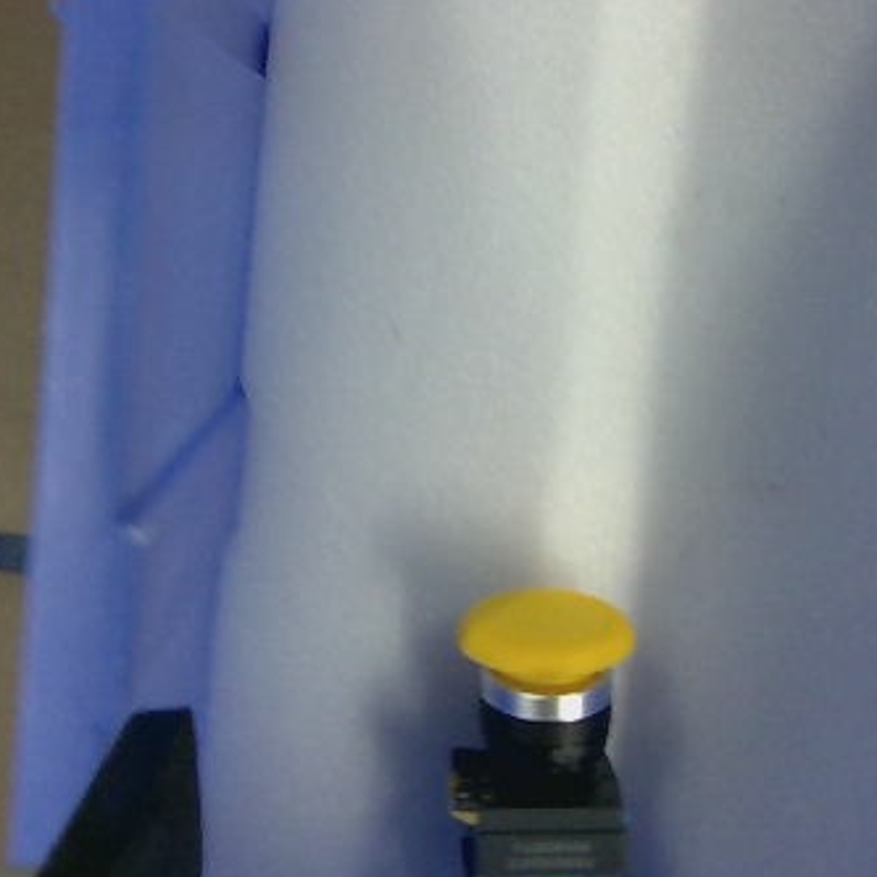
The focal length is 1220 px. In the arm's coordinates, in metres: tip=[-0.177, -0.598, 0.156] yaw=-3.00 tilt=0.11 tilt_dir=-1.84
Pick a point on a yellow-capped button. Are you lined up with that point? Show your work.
Yellow-capped button: pixel (549, 641)
Spot straight below the gripper: (504, 533)
Gap right in the image ≈ 0.008 m
Gap up in the image ≈ -0.020 m
Image right, in the arm's axes = (cos(yaw), sin(yaw)) = (cos(-3.00), sin(-3.00)) = (-0.990, -0.141)
Image up, in the arm's axes = (-sin(yaw), cos(yaw)) = (0.141, -0.990)
Move = gap right × image right + gap up × image up = 0.008 × (-0.990, -0.141) + (-0.020) × (0.141, -0.990) = (-0.011, 0.019) m
Goal = tip + move = (-0.177, -0.598) + (-0.011, 0.019) = (-0.188, -0.579) m
Distance to move = √((-0.011)² + 0.019²) = 0.022 m
Lined up (within 0.02 m)? 0.022 ≥ 0.02, so no
